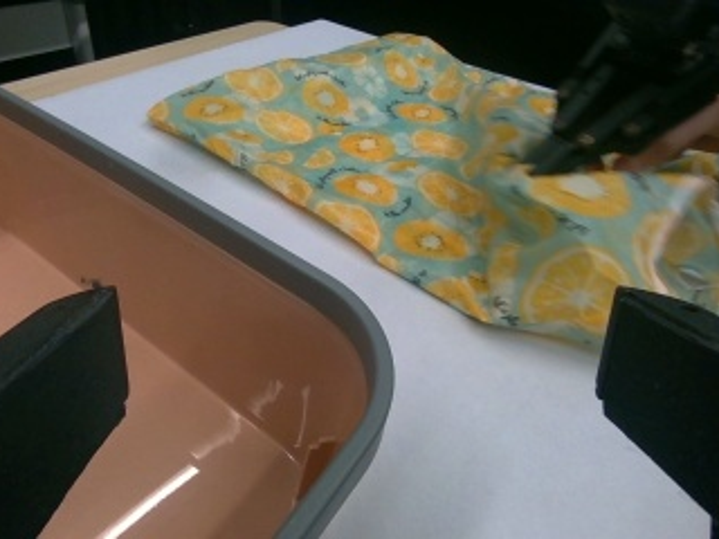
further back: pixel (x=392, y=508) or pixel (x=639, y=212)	pixel (x=639, y=212)
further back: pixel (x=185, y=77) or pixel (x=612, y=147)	pixel (x=185, y=77)
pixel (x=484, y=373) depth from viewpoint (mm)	245
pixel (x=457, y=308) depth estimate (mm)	276
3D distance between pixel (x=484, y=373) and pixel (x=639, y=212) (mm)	116
